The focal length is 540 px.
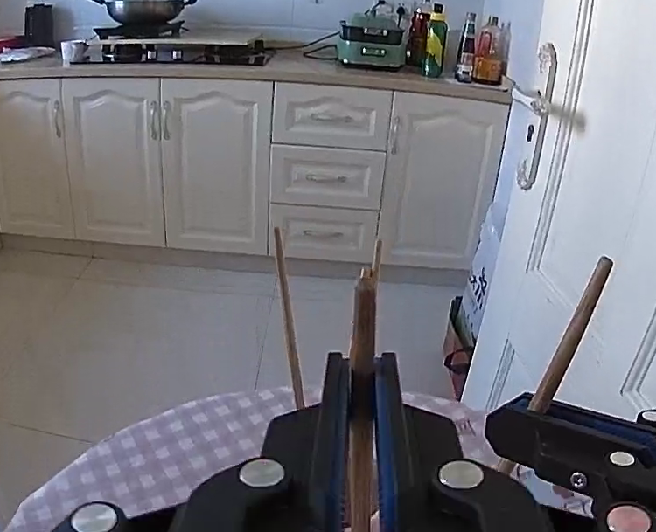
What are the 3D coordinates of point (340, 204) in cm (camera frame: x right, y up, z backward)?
(4.5, 22.0, -193.7)

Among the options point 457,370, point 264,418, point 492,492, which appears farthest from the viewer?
point 457,370

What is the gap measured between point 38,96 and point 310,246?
1195 millimetres

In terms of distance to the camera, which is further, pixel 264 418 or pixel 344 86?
pixel 344 86

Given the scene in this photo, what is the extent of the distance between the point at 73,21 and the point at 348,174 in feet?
4.853

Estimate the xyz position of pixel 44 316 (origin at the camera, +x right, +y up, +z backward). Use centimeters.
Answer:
(-98.5, -18.6, -168.9)

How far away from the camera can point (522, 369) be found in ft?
2.906

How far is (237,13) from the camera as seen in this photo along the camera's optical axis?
2.089 meters

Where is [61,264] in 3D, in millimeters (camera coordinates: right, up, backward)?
(-1074, -5, -1996)

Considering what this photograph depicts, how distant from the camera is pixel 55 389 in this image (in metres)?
1.409

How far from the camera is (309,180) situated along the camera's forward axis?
1894 millimetres

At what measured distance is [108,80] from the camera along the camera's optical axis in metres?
1.723

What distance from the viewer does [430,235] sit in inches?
78.07

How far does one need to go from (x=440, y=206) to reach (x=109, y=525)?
1.919 m

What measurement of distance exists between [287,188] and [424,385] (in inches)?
33.08

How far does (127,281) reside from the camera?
1.929 m

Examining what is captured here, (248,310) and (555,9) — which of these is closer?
(555,9)

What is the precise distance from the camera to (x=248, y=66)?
1766 mm

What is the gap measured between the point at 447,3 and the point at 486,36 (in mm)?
404

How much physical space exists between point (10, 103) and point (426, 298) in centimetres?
176.1

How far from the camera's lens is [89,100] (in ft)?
5.763

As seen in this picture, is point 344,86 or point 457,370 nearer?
point 457,370

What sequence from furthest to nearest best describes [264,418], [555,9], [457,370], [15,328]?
[15,328] → [457,370] → [555,9] → [264,418]
